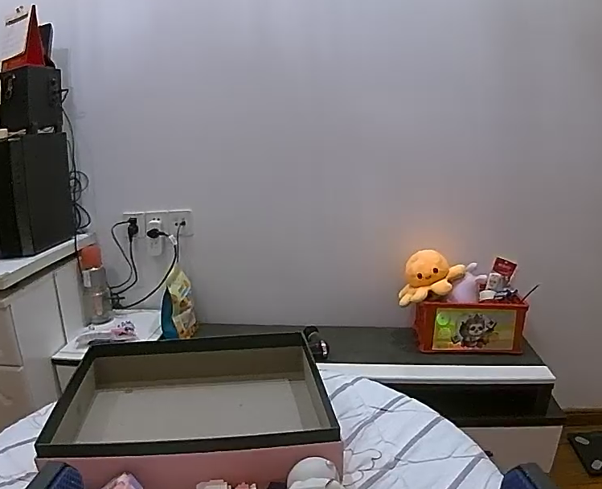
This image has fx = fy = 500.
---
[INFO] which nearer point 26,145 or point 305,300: Point 26,145.
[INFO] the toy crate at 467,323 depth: 1.4m.
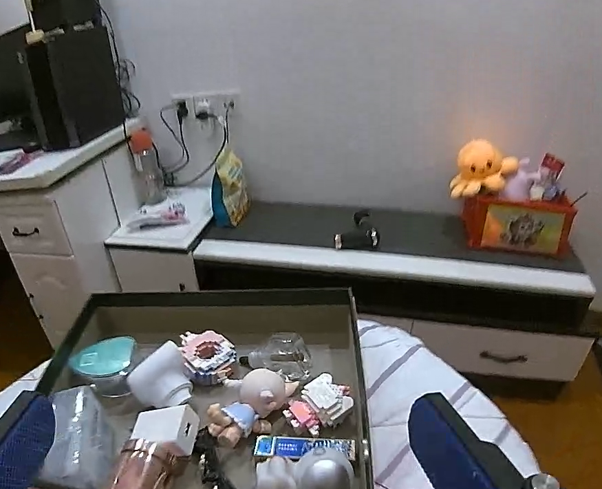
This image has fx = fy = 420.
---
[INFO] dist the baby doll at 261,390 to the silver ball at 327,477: 0.1m.
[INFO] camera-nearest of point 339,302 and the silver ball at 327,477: The silver ball at 327,477.
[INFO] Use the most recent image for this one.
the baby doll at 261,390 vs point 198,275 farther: Point 198,275.
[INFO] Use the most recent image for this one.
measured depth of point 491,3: 1.0m.
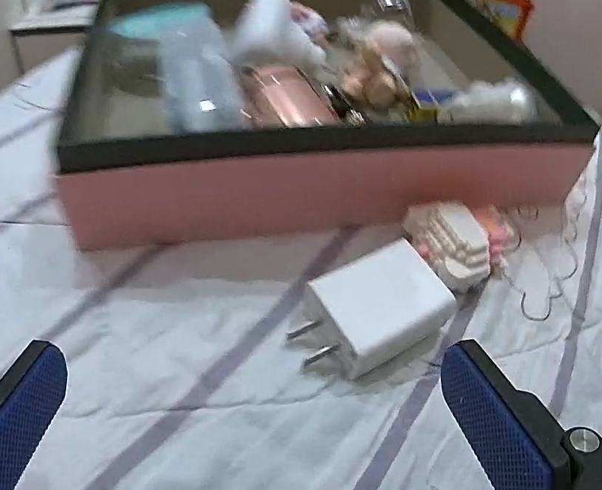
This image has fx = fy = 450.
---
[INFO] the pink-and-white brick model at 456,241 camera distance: 0.2m.
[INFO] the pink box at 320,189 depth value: 0.2m.
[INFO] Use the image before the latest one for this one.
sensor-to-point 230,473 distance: 0.3m.
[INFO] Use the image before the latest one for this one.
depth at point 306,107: 1.3m.
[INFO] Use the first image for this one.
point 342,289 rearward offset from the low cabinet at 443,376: 0.3m.
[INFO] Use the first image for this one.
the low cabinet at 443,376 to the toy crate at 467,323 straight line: 0.2m.
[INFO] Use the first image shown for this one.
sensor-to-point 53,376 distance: 1.3m.
